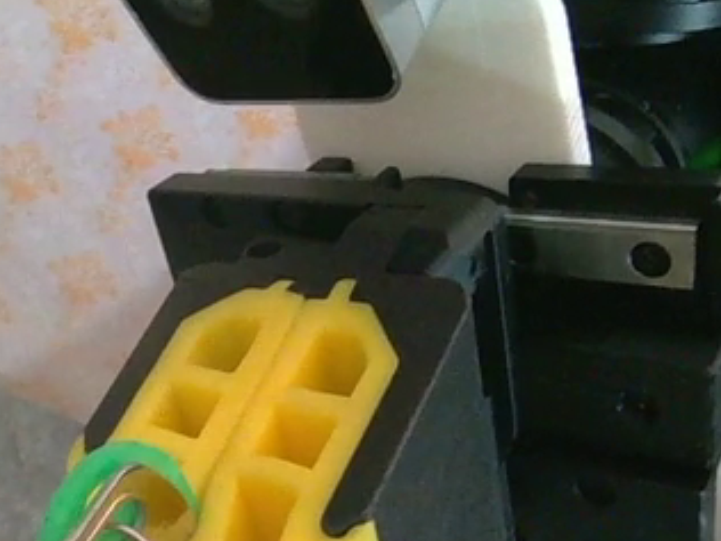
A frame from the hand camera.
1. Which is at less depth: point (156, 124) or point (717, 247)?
point (717, 247)
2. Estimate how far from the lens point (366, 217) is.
0.141 m
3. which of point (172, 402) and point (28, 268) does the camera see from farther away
point (28, 268)
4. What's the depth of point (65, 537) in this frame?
0.093 m
